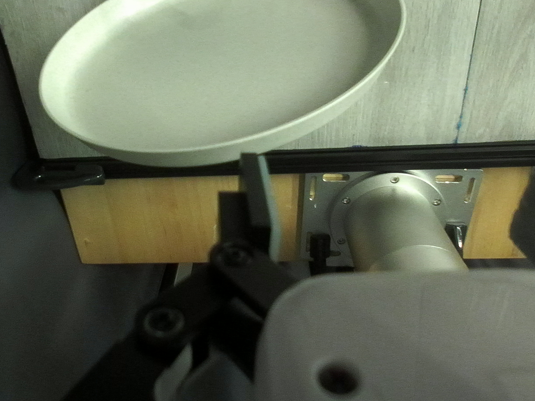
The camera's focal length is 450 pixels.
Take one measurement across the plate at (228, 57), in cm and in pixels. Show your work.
Real size: about 23.8 cm
Edge pixels: (47, 111), (404, 6)
Size in the image = sqrt((404 - 47)^2 + (111 - 6)^2) = 372 px
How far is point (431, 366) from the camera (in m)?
0.066
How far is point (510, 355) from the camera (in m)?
0.067
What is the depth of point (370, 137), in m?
0.482
